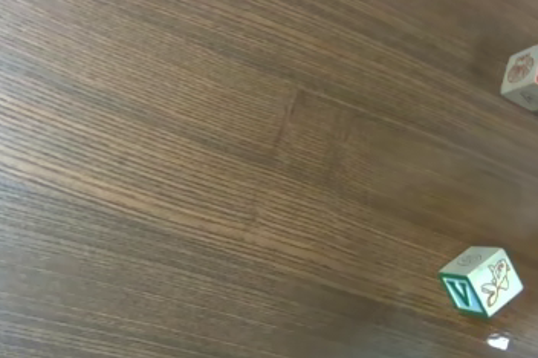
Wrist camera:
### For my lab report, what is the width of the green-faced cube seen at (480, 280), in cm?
about 4.0 cm

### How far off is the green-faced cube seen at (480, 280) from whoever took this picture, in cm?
about 28.5 cm

